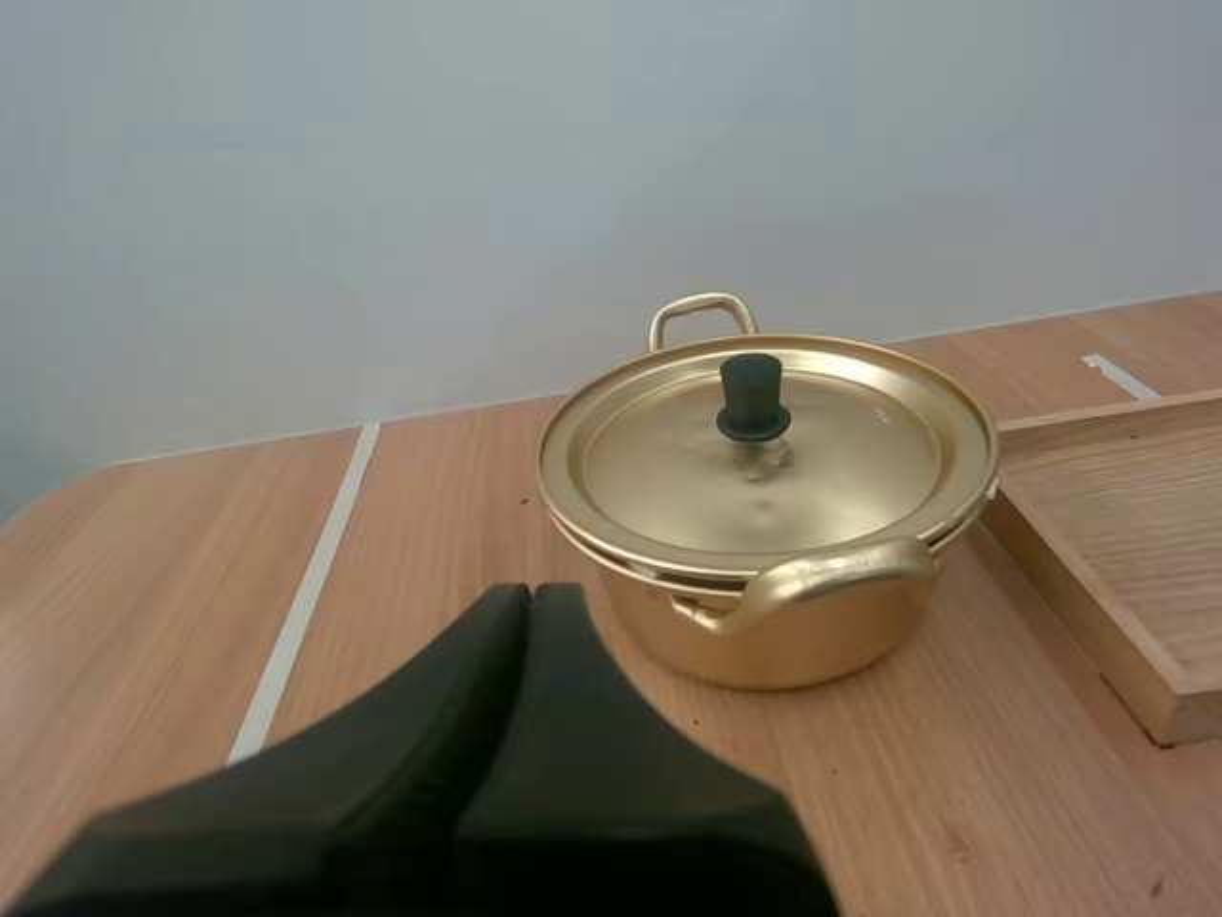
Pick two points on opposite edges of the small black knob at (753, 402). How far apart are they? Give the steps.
Actual size: about 3.2 cm
Endpoints: (753, 354), (753, 440)
Apparent size = 440 - 354 = 86 px
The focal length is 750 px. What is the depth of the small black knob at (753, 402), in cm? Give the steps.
Distance from the camera = focal length * actual size / apparent size = 750 * 3.2 / 86 = 27.9 cm
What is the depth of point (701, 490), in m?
0.26
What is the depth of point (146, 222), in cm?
41.9
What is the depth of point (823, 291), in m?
0.47
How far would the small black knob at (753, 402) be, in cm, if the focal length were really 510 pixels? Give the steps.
Distance from the camera = focal length * actual size / apparent size = 510 * 3.2 / 86 = 19.0 cm
